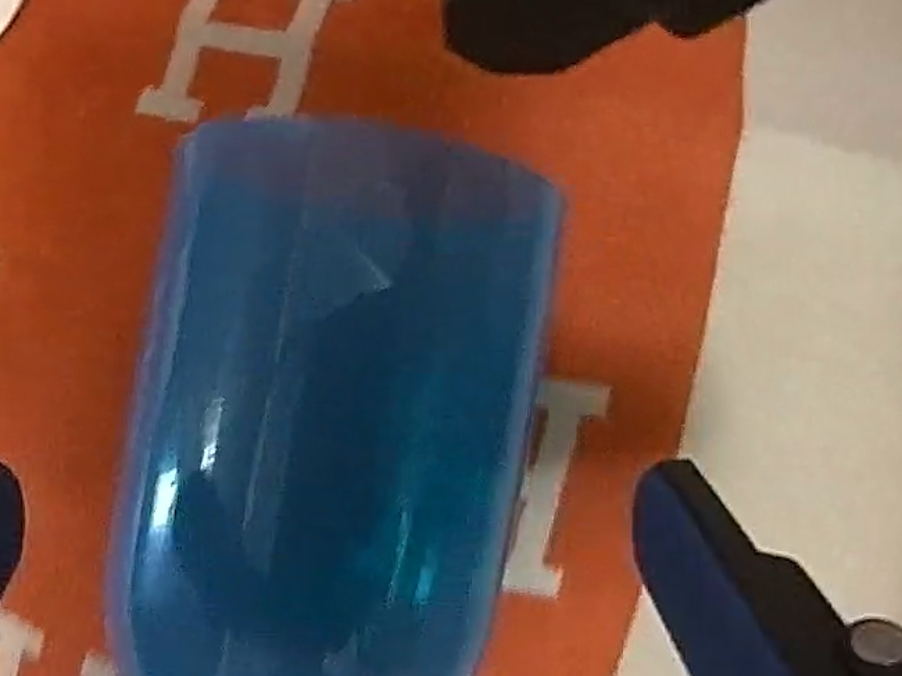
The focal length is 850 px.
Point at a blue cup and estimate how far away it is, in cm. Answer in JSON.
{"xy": [350, 282], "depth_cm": 12.1}
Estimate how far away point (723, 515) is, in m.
0.096
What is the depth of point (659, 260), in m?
0.179
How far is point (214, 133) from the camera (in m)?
0.138
